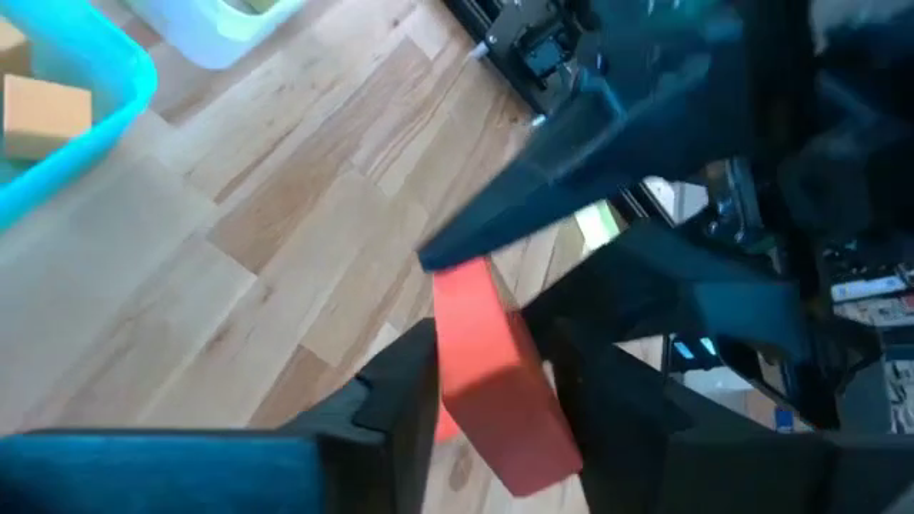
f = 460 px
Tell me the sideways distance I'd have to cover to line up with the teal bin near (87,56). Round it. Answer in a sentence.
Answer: The lateral shift required before the jaws line up with the teal bin near (87,56) is 8 in to the left.
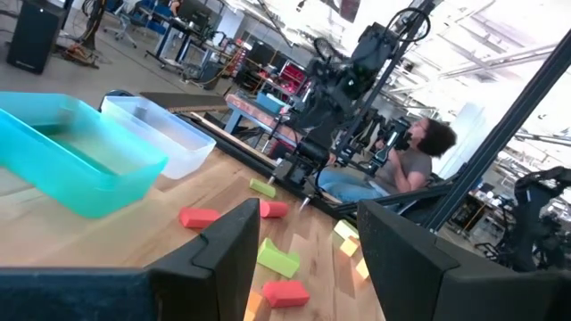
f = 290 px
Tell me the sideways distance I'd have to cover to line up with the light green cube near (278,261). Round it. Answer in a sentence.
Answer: The lateral shift required before the jaws line up with the light green cube near (278,261) is 1 in to the left.
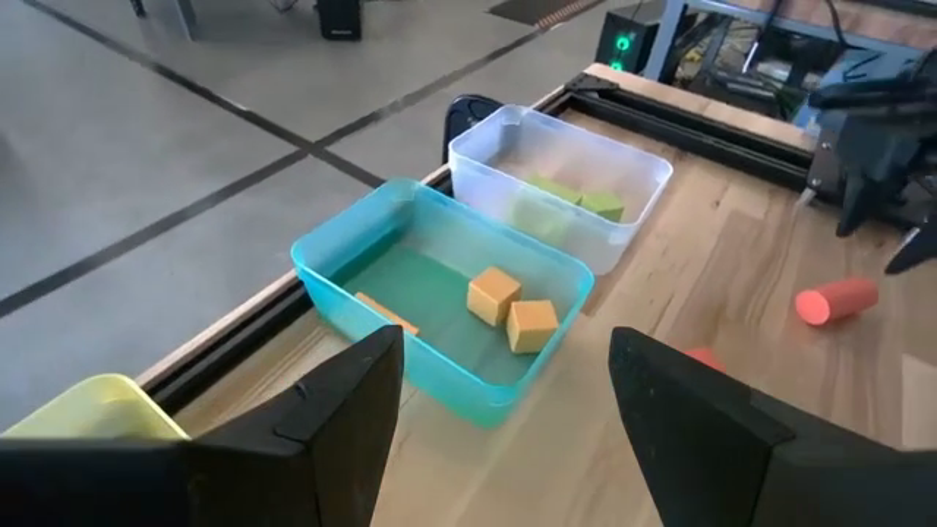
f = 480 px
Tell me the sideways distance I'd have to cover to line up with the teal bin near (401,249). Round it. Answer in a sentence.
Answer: The lateral shift required before the jaws line up with the teal bin near (401,249) is 3 in to the left.
